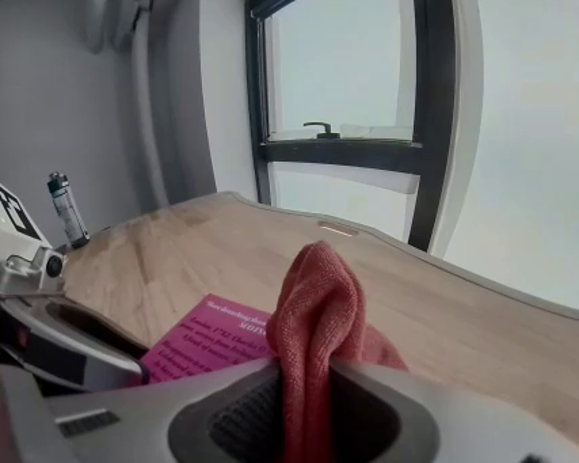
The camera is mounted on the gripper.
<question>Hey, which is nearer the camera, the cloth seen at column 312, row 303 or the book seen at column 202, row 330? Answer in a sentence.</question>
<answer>Checking the cloth seen at column 312, row 303 against the book seen at column 202, row 330, the one with less depth is the cloth.</answer>
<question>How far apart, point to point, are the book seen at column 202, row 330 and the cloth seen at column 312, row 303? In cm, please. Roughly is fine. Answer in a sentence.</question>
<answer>A straight line from the book seen at column 202, row 330 to the cloth seen at column 312, row 303 would be 10 centimetres long.</answer>
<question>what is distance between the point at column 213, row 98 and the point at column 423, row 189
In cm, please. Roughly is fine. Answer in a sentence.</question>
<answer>A string stretched from the point at column 213, row 98 to the point at column 423, row 189 would measure 101 centimetres.</answer>
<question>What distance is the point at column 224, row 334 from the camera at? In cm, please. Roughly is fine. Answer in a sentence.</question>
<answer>The point at column 224, row 334 has a depth from the camera of 14 centimetres.</answer>
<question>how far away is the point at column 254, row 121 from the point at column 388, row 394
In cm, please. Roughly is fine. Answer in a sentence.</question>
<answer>As the crow flies, the point at column 388, row 394 to the point at column 254, row 121 is 125 centimetres.</answer>
